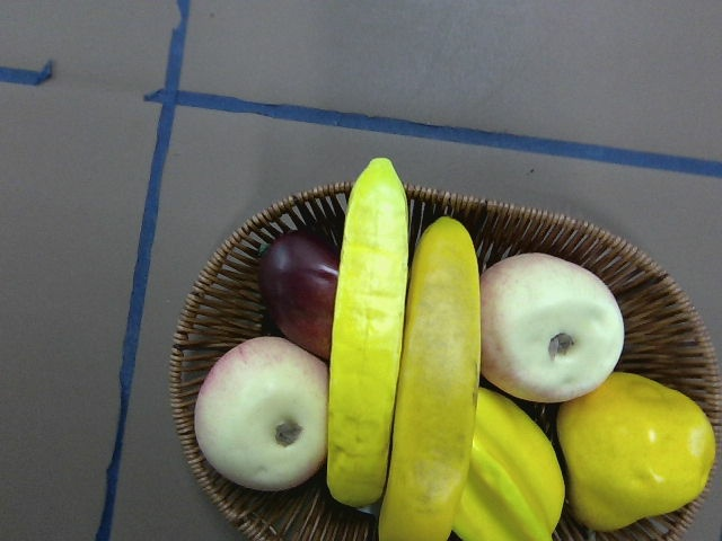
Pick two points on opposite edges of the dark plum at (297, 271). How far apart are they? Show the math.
True size: about 6.2 cm
Edge pixels: (291, 340), (302, 229)
Size in pixels = sqrt((302 - 291)^2 + (340 - 229)^2) = 112 px
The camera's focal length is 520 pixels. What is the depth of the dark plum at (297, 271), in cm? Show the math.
Depth = focal length * true size / size in pixels = 520 * 6.2 / 112 = 28.8 cm
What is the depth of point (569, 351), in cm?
25.7
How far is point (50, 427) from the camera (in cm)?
35.6
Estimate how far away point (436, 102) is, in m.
0.337
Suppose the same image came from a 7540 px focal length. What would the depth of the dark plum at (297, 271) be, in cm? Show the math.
Depth = focal length * true size / size in pixels = 7540 * 6.2 / 112 = 417.4 cm
